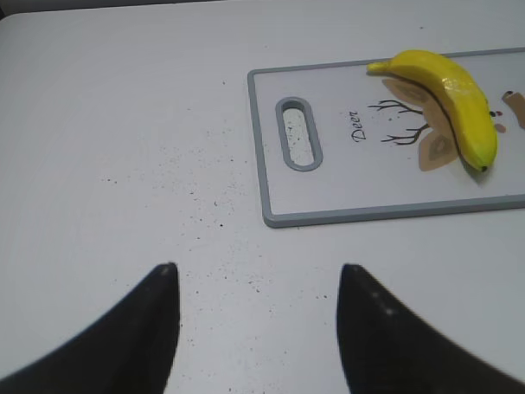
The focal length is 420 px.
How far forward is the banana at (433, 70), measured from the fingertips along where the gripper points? roughly 14.5 inches
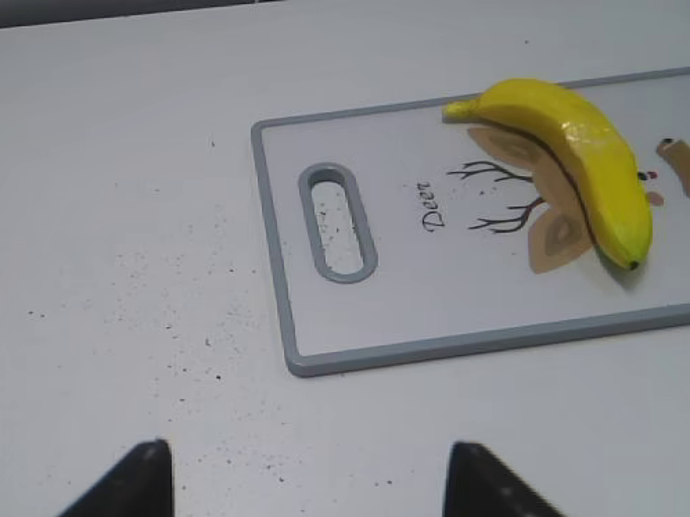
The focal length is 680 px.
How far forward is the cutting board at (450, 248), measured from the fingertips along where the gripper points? roughly 12.5 inches
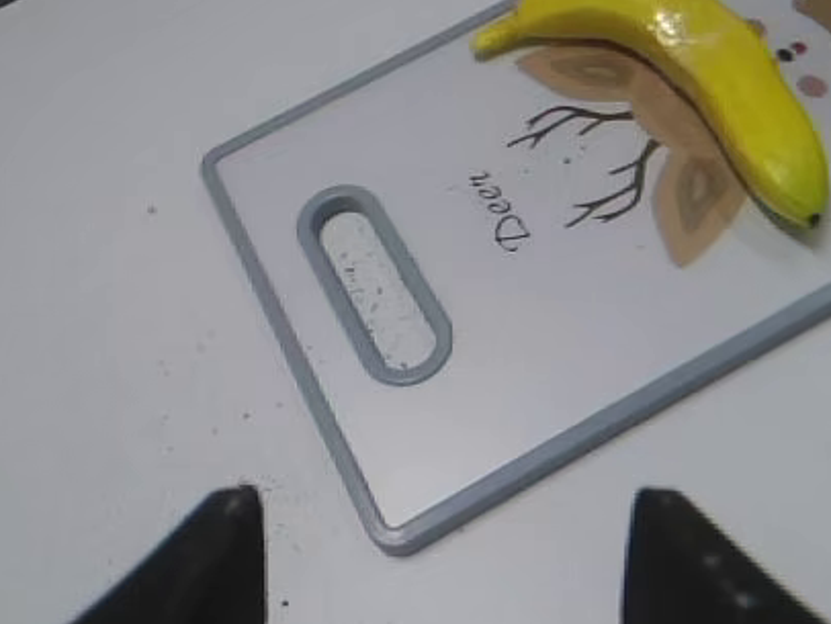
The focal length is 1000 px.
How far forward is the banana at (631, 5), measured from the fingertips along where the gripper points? roughly 13.9 inches
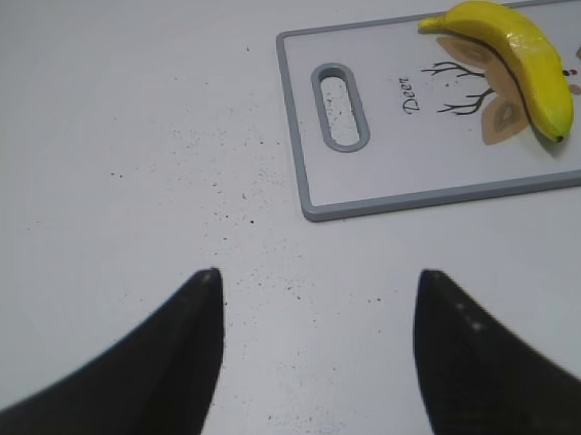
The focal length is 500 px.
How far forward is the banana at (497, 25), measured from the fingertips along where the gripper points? roughly 14.6 inches
